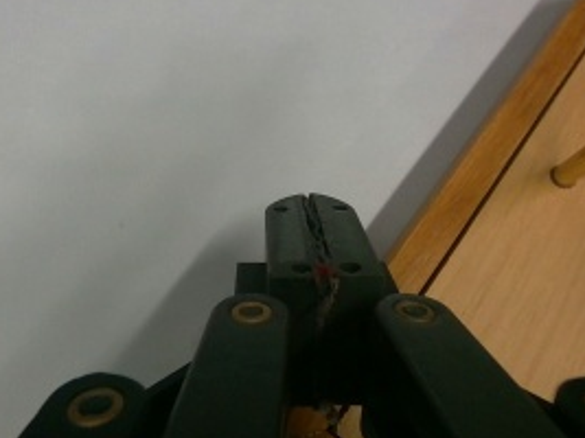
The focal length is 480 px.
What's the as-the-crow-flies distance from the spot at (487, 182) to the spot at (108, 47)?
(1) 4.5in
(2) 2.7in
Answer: 1
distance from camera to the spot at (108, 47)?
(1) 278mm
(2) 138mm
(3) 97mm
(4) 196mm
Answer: 2
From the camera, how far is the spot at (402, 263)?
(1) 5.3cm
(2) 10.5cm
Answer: 2
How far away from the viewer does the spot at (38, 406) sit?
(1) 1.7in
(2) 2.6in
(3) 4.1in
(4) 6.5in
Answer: 3
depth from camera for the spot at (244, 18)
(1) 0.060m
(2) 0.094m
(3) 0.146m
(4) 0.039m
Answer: 3
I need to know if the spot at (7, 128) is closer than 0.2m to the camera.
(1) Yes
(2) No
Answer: 1
